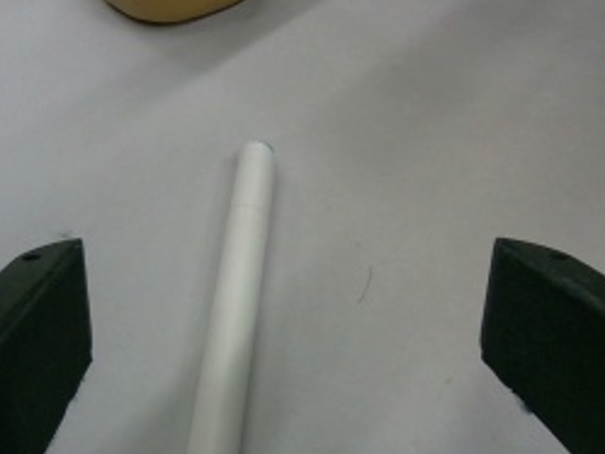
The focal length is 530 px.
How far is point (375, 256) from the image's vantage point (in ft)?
0.566

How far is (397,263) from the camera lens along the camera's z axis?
0.567ft

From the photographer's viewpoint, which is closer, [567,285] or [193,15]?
[567,285]

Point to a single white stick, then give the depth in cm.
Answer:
(236, 304), 14.6 cm

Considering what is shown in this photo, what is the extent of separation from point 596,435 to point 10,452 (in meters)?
0.080

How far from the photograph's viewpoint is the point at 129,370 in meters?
0.136

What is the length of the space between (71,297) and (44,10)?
0.580 ft

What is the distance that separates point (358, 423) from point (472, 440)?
0.031 m

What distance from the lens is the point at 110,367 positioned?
136 millimetres

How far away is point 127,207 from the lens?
0.539 ft

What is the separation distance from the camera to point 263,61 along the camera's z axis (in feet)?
0.707

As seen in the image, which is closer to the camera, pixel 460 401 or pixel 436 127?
pixel 460 401

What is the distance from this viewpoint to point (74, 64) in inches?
7.70

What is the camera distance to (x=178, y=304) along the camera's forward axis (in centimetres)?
15.0

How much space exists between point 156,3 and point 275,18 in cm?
5.5

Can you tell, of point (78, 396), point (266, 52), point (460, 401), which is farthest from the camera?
point (266, 52)

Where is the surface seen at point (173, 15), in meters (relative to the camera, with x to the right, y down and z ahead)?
(-0.052, -0.085, 0.208)

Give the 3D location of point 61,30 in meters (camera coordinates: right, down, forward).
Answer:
(-0.098, -0.080, 0.205)
